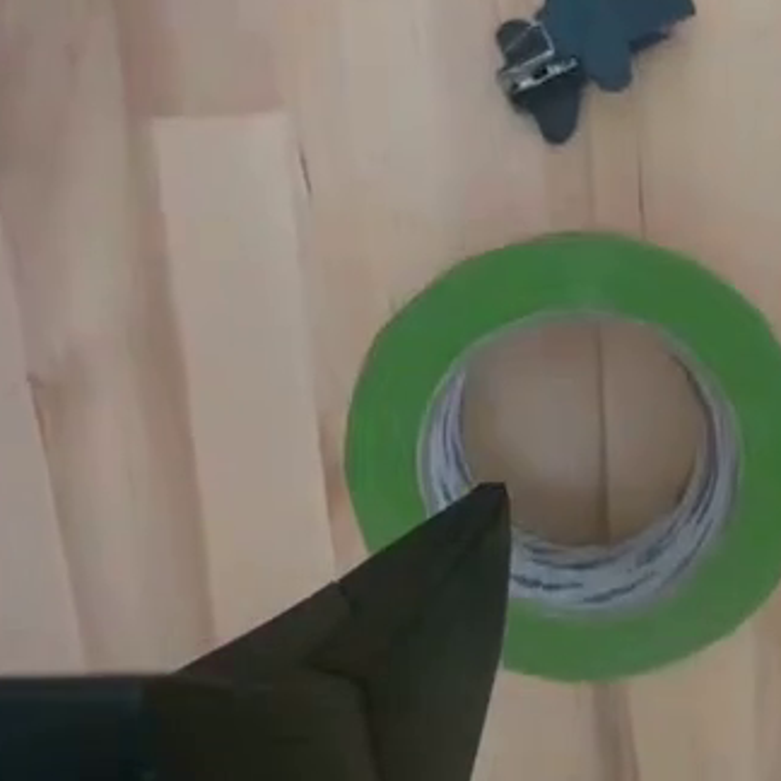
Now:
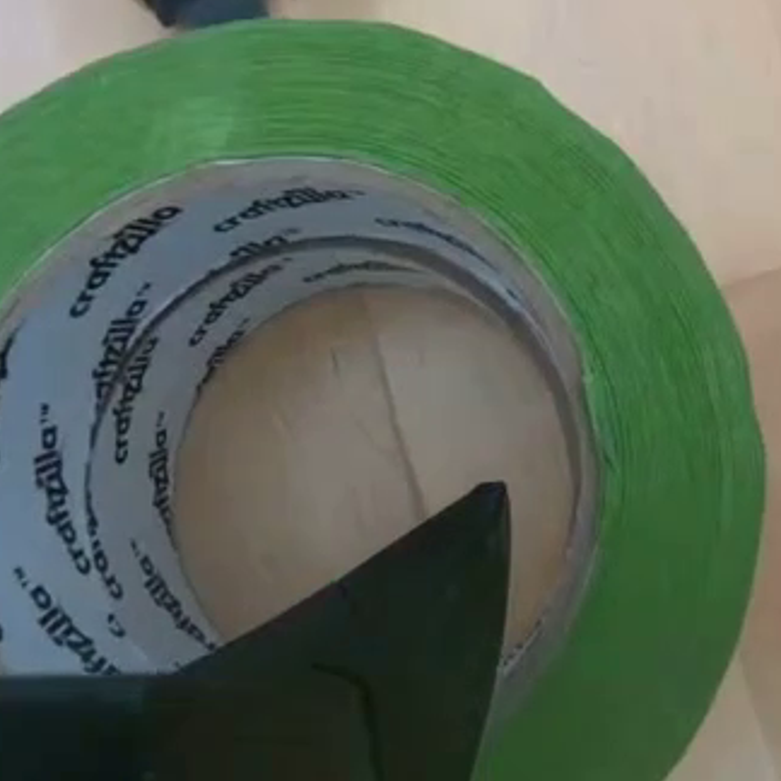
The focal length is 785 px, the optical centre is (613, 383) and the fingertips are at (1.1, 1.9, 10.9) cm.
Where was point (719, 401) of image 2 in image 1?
out of view
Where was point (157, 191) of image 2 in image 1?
[552, 321]
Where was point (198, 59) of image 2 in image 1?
[585, 254]
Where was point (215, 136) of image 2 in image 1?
[588, 302]
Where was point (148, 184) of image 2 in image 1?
[550, 311]
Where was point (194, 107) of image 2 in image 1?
[581, 283]
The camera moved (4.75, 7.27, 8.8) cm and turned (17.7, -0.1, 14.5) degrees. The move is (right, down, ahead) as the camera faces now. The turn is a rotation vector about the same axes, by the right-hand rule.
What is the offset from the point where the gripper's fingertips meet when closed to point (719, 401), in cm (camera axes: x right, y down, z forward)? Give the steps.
Match in image 1: out of view, so can't triangulate
Depth by eye ≈ 9.8 cm
Right of the camera = (x - centre x) · depth / focal length = (719 - 613) · 9.8 / 785 = 1.3 cm
Down from the camera = (y - centre y) · depth / focal length = (401 - 383) · 9.8 / 785 = 0.2 cm
From the fingertips = (right, down, depth) - fingertips = (1.3, 0.2, 9.8) - (1.1, 1.9, 10.9) = (0.2, -1.7, -1.1) cm
If I closed now, would that point be between the fingertips? no
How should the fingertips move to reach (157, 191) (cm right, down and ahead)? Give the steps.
Match in image 1: (552, 321)
Lens distortion: small
Without the rotation = (552, 321) rotated by (-17.7, 0.1, -14.5) degrees = (569, 582)
Parallax in x = 569 - 157 = 412 px
Pixels from centre = 569 - 613 = -44 px
Depth = (focal length · move right - pixels from centre · move ahead) / parallax = (785 · 4.75 - (-44) · 8.8) / 412 = (3728.75 - (-387.2)) / 412 = 4115.95 / 412 = 10.0 cm
Right of the camera = (x - centre x) · depth / focal length = (157 - 613) · 10.0 / 785 = -5.8 cm
Down from the camera = (y - centre y) · depth / focal length = (191 - 383) · 10.0 / 785 = -2.4 cm
From the fingertips = (right, down, depth) - fingertips = (-5.8, -2.4, 10.0) - (1.1, 1.9, 10.9) = (-6.9, -4.3, -0.9) cm
If I closed now, would that point be between the fingertips? no
